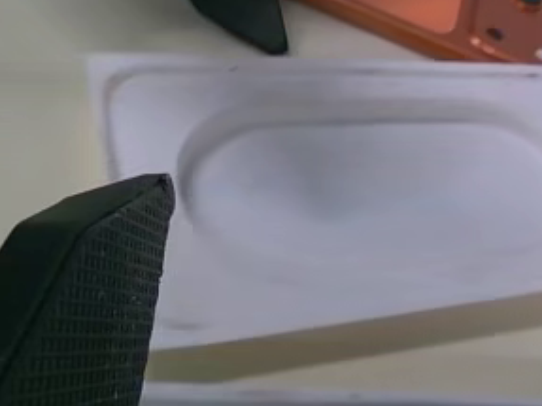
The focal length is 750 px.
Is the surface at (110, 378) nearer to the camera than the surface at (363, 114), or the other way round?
surface at (110, 378)

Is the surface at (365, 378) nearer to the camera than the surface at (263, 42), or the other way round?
surface at (365, 378)

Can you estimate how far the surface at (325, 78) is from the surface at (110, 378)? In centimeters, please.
16.5

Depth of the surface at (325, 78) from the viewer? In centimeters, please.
23.3

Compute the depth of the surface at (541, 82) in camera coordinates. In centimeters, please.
25.9

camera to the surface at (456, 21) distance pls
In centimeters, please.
26.0

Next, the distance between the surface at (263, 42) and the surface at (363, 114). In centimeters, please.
3.8

